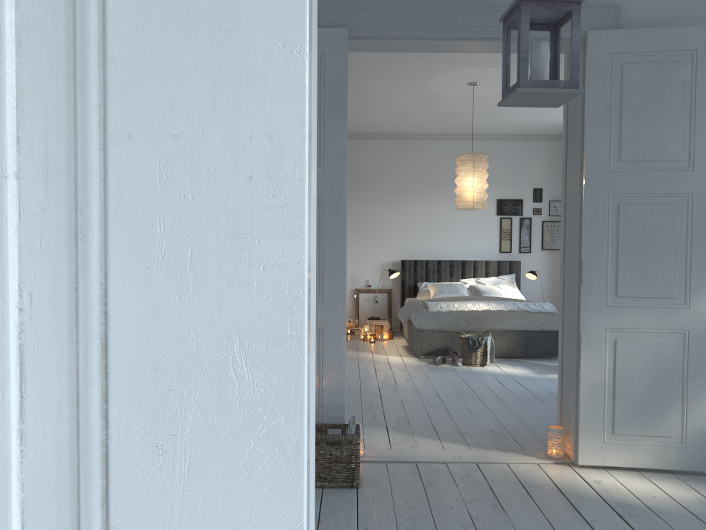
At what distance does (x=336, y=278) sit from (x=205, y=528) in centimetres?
302

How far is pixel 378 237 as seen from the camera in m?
9.07

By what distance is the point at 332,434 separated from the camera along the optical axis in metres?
3.13

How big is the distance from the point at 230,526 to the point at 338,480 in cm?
289

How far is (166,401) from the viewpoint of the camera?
390 mm

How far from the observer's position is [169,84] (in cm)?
38

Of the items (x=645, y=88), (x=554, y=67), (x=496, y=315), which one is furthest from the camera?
(x=496, y=315)

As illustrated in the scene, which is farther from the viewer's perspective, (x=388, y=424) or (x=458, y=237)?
(x=458, y=237)

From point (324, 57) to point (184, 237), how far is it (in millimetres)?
3184

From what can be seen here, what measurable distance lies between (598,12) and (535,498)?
8.30 feet

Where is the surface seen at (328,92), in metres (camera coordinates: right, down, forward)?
(-0.13, -0.91, 3.38)

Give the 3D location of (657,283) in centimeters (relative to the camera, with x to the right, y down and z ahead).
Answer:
(161, 10, 336)

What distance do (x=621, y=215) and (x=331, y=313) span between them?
1.62 m

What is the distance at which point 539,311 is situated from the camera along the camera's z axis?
272 inches

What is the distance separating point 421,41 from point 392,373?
3.45 metres

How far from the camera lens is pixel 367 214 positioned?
357 inches

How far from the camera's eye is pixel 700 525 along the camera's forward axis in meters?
2.73

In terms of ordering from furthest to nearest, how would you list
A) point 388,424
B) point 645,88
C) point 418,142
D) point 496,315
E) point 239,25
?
point 418,142 > point 496,315 > point 388,424 > point 645,88 > point 239,25

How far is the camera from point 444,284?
8.38m

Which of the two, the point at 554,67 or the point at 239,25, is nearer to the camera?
the point at 239,25

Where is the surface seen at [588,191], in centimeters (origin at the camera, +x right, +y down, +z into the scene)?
(126, -39, 341)

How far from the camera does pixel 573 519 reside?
279 centimetres

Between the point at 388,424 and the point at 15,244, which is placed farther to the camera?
the point at 388,424
